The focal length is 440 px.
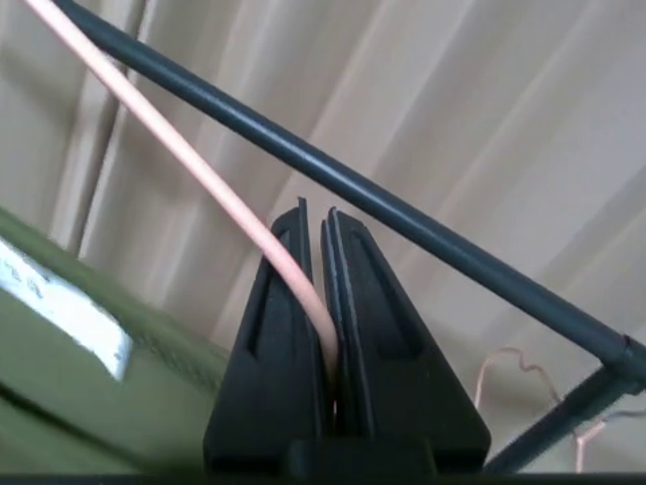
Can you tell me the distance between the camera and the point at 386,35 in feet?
1.496

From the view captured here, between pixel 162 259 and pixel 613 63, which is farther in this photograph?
pixel 162 259

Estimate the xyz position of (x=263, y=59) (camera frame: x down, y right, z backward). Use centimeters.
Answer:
(-21.1, -7.0, -50.0)

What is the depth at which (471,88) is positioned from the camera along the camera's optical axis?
463 mm

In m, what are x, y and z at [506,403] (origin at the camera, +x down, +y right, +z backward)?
(0.242, 0.273, -0.677)

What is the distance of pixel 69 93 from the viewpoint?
1.832 ft

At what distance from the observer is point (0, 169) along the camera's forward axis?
640 mm

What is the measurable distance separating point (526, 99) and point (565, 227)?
157 mm

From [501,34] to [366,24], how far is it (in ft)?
0.427

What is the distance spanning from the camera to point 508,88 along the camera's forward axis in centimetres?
45.5

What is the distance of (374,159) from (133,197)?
0.355 m

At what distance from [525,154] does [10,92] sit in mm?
668

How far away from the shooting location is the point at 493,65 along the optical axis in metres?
0.447

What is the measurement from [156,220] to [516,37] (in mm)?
509

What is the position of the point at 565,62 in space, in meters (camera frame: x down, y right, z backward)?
(-0.171, 0.230, -0.434)

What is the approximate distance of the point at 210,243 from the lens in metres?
0.642

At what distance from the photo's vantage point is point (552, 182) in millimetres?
493

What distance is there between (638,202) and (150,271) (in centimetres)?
65.3

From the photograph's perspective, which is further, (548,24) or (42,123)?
(42,123)

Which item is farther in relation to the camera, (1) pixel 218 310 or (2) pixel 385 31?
(1) pixel 218 310

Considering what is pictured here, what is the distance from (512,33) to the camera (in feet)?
1.412
